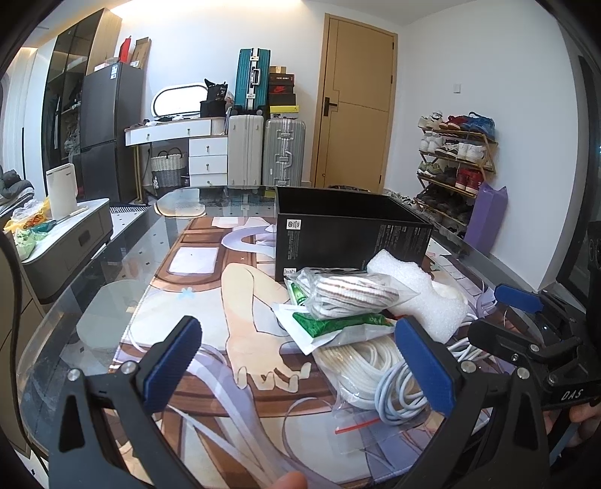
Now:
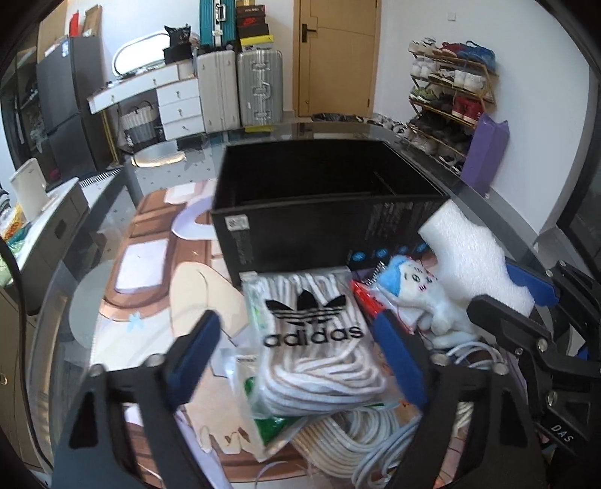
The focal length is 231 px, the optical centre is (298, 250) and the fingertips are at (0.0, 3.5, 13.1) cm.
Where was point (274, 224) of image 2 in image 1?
[316, 231]
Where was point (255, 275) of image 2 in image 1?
[295, 270]
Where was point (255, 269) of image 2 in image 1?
[295, 266]
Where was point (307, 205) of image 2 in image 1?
[342, 218]
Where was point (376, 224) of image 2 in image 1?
[382, 241]
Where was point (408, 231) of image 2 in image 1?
[404, 250]
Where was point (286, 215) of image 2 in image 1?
[325, 225]
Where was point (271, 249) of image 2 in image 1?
[308, 252]
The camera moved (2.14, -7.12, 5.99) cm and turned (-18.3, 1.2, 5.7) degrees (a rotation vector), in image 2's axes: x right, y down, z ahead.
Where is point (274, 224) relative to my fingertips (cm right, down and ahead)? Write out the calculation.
In image 1: (316, 231)
Lens distortion: small
With the camera's turn undone = (316, 231) rotated by (18.3, -1.2, -5.7) degrees = (306, 150)
Shift in y = 150 - 224 = -74 px
Pixels from centre = 150 - 250 = -100 px
Depth = (focal length * move down - pixels from centre * move ahead) / shift = (231 * (-7.12) - (-100) * 5.99) / (-74) = (-1644.72 - (-599)) / (-74) = -1045.72 / (-74) = 14.1 cm
Right of the camera = (x - centre x) * depth / focal length = (274 - 298) * 14.1 / 231 = -1.5 cm
Down from the camera = (y - centre y) * depth / focal length = (224 - 250) * 14.1 / 231 = -1.6 cm
From the fingertips = (right, down, depth) - fingertips = (-1.5, -1.6, 14.1) - (0.0, 3.5, 13.1) = (-1.5, -5.1, 1.0) cm
Between the fingers? no
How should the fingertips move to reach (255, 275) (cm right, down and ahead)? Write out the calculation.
In image 1: (295, 270)
Lens distortion: small
With the camera's turn undone = (295, 270) rotated by (18.3, -1.2, -5.7) degrees = (288, 196)
Shift in y = 196 - 275 = -79 px
Pixels from centre = 196 - 250 = -54 px
Depth = (focal length * move down - pixels from centre * move ahead) / shift = (231 * (-7.12) - (-54) * 5.99) / (-79) = (-1644.72 - (-323.46)) / (-79) = -1321.26 / (-79) = 16.7 cm
Right of the camera = (x - centre x) * depth / focal length = (255 - 298) * 16.7 / 231 = -3.1 cm
Down from the camera = (y - centre y) * depth / focal length = (275 - 250) * 16.7 / 231 = 1.8 cm
From the fingertips = (right, down, depth) - fingertips = (-3.1, 1.8, 16.7) - (0.0, 3.5, 13.1) = (-3.1, -1.7, 3.6) cm
Between the fingers? no
